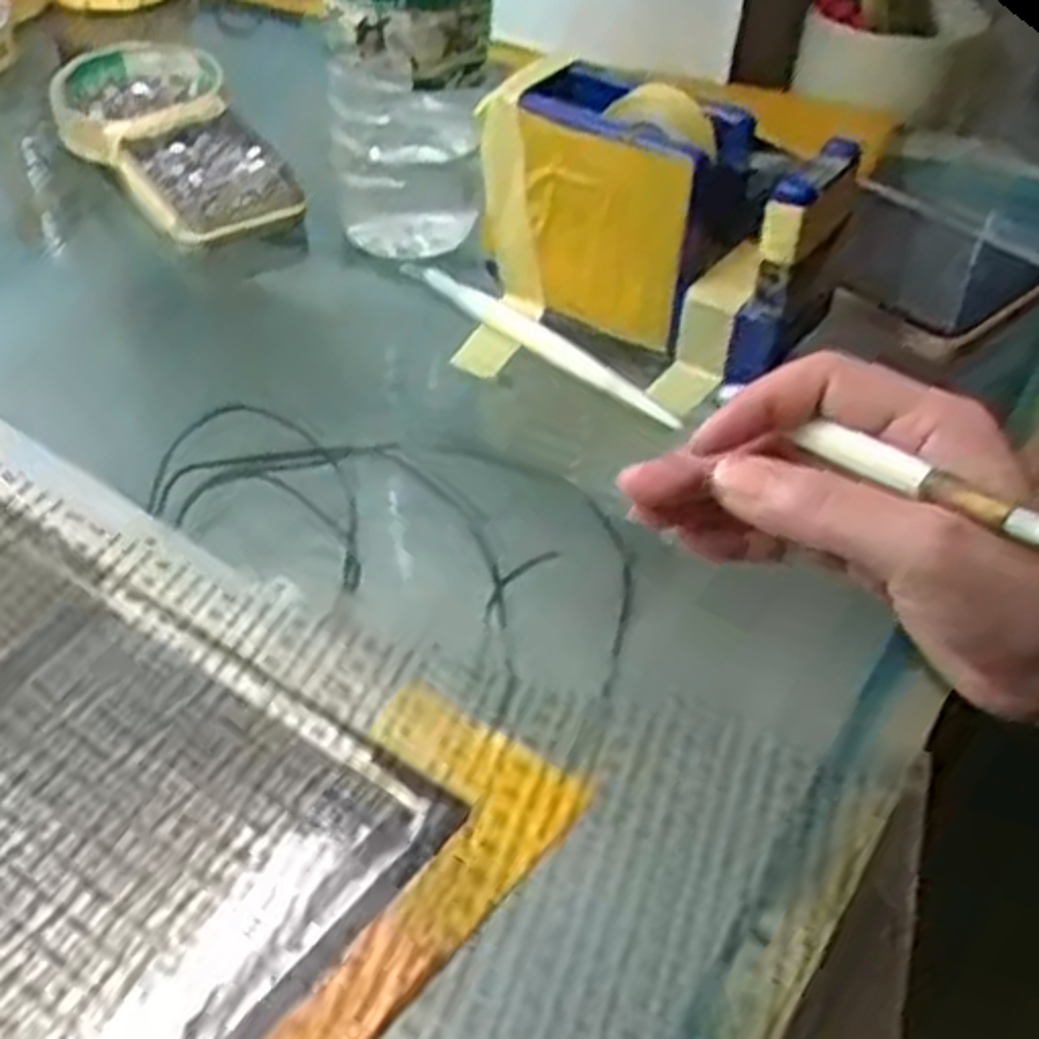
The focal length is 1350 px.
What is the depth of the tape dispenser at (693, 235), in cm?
49.5
